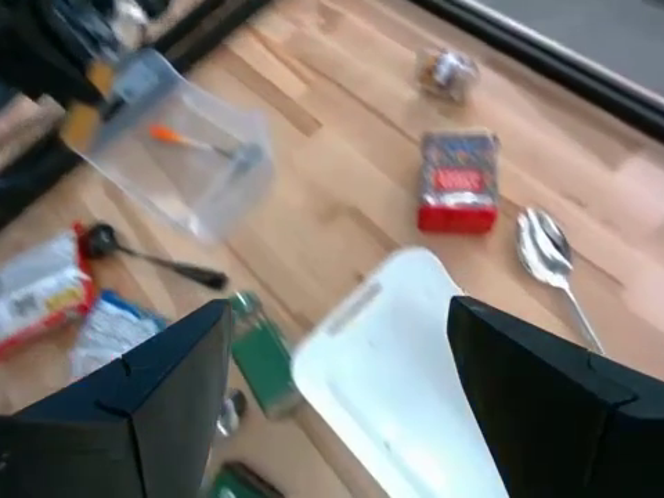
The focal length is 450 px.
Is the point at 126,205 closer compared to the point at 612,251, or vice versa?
the point at 612,251

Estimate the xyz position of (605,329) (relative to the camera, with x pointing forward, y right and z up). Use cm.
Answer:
(36.8, 21.6, -6.4)

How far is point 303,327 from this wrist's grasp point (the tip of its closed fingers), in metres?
0.314

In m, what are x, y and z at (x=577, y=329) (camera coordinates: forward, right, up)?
(0.371, 0.197, -0.065)

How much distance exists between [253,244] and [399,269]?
0.176m

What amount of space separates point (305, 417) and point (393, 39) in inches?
16.54

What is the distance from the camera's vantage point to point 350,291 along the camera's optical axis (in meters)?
0.421

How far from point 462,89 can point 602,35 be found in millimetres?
1326

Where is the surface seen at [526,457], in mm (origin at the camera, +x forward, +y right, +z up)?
(85, 36, -38)

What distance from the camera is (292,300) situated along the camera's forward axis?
1.406ft

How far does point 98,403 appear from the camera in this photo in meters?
0.059

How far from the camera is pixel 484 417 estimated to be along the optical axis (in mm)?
102

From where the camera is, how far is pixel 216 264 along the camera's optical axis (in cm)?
45.9

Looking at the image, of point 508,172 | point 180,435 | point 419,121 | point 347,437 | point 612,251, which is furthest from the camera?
point 419,121

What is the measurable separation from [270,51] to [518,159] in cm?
32.3

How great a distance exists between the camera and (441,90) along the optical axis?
1.515 ft

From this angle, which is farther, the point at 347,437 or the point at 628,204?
the point at 628,204

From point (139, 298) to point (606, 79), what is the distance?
1.660ft

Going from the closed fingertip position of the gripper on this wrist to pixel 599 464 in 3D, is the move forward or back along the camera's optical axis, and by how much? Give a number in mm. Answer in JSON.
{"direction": "back", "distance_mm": 42}

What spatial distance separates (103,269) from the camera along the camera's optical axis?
0.486 m

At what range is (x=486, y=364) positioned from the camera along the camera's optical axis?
0.098m

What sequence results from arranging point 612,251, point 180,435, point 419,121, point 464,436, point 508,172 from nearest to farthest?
1. point 180,435
2. point 464,436
3. point 612,251
4. point 508,172
5. point 419,121

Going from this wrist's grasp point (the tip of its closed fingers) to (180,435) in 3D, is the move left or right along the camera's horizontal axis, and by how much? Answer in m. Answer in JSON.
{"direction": "left", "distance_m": 0.030}

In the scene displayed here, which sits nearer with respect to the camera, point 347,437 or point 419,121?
point 347,437

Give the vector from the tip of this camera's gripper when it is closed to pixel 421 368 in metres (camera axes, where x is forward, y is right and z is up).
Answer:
(0.270, 0.069, -0.082)

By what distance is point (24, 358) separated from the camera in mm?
462

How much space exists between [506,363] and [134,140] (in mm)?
559
